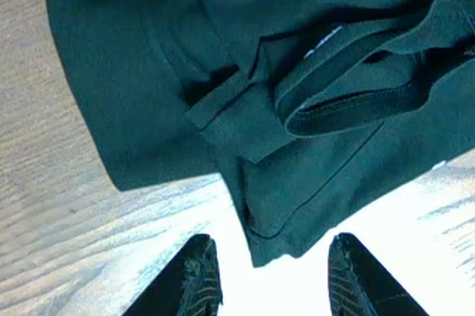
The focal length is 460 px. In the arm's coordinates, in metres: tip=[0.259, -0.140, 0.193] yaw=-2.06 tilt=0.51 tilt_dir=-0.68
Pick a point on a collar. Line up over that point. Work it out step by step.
Collar: at (386, 71)
Spot straight below the gripper: (239, 165)
Offset right in the image ≈ 0.089 m
Offset up in the image ≈ 0.056 m
Image right, in the arm's axes = (cos(yaw), sin(yaw)) = (cos(-2.06), sin(-2.06)) = (-0.470, -0.883)
Image up, in the arm's axes = (-sin(yaw), cos(yaw)) = (0.883, -0.470)
Move = offset right · image right + offset up · image up = 0.089 · (-0.470, -0.883) + 0.056 · (0.883, -0.470) = (0.008, -0.105) m
Goal = tip + move = (0.259, -0.140) + (0.008, -0.105) = (0.267, -0.245) m
Distance to move = √(0.008² + (-0.105)²) = 0.105 m
Lined up to begin with (within 0.02 m)? 0.105 ≥ 0.02, so no
